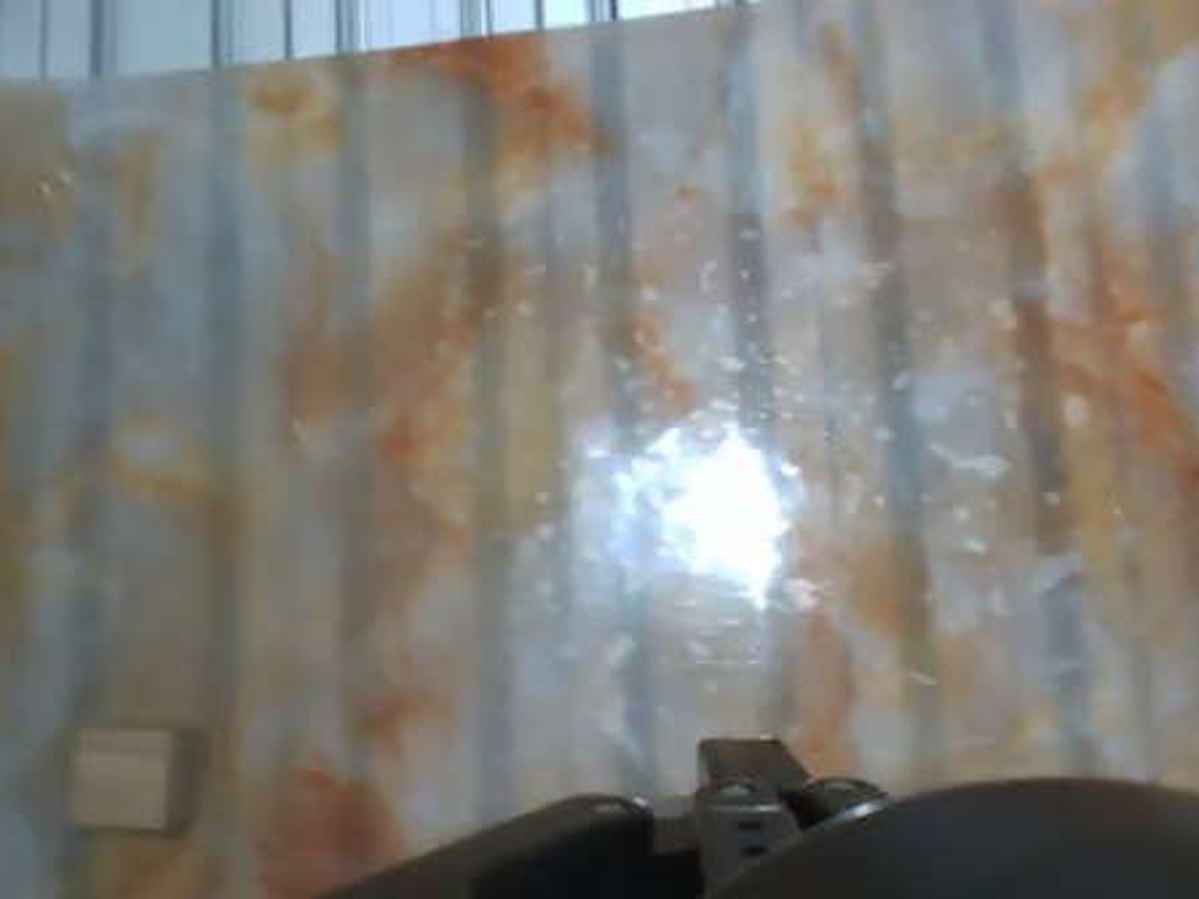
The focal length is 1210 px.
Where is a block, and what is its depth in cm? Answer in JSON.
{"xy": [135, 763], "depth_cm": 36.6}
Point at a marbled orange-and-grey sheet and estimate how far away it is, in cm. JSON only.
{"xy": [499, 413], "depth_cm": 40.7}
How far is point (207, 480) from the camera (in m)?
0.41
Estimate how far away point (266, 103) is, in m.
0.43
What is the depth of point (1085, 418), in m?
0.40
